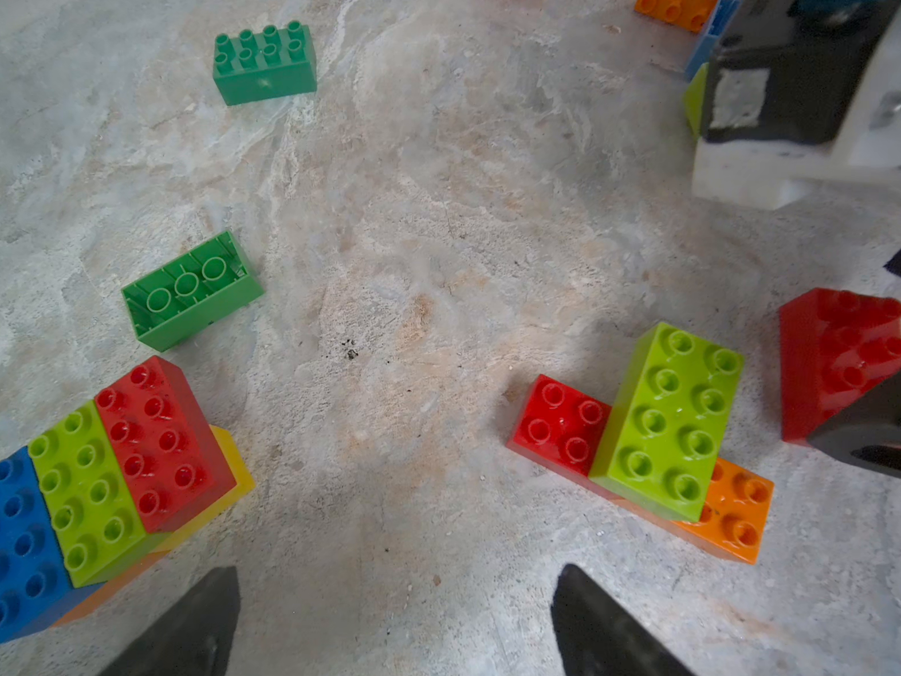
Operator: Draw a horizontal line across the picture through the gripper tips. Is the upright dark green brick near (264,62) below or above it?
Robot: above
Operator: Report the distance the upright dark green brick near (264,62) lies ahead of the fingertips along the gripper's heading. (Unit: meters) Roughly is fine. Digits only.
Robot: 0.23
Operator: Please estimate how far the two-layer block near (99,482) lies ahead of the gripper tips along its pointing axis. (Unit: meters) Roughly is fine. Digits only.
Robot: 0.05
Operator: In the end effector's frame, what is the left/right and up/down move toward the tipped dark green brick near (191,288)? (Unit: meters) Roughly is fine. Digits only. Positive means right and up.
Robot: (-0.11, 0.03)
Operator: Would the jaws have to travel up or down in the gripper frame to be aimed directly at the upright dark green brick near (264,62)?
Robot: up
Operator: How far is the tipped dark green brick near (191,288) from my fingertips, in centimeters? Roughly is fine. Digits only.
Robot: 18
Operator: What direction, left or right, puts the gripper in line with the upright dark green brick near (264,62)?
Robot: left
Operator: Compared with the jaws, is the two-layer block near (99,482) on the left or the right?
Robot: left
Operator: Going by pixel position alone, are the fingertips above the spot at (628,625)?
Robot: yes
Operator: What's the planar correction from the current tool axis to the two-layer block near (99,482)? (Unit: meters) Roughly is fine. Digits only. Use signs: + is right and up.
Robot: (-0.12, -0.02)
